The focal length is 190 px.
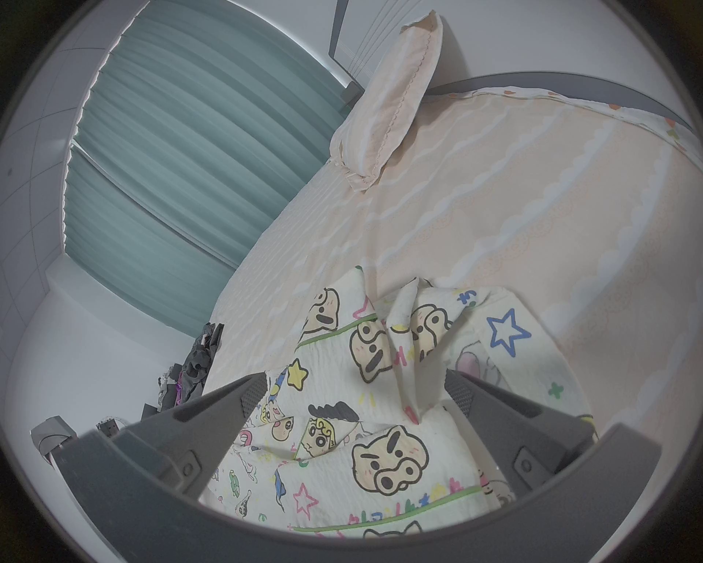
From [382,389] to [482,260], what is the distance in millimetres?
119

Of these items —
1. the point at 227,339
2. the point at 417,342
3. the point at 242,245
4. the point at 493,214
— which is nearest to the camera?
the point at 417,342

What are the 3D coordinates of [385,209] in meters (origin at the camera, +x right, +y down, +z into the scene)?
(0.050, -0.106, 0.265)

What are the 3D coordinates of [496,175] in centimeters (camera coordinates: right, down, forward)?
(15.4, -11.2, 15.3)

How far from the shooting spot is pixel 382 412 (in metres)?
0.090

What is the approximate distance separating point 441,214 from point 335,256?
0.166m

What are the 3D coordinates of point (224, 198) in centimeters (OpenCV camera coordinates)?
(-101.6, -67.1, 128.1)

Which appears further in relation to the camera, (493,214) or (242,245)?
(242,245)

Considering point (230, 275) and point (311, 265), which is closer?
point (311, 265)

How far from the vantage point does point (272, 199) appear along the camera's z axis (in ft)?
4.541

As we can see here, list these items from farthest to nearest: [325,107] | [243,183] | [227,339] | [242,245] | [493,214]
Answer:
1. [242,245]
2. [243,183]
3. [325,107]
4. [227,339]
5. [493,214]

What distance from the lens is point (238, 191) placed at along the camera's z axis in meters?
1.275

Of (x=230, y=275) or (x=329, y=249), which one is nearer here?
(x=329, y=249)

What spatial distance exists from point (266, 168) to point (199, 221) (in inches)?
30.24

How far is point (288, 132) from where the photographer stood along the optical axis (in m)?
1.108

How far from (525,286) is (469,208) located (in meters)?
0.098

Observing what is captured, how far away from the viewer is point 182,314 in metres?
1.869

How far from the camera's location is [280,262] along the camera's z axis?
1.680 ft

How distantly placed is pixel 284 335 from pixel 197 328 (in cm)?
266.0

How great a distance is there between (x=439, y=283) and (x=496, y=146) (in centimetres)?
20.0

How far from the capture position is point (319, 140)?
1197 millimetres

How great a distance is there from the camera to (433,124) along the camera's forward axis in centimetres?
30.3

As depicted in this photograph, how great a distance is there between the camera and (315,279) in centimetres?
30.3
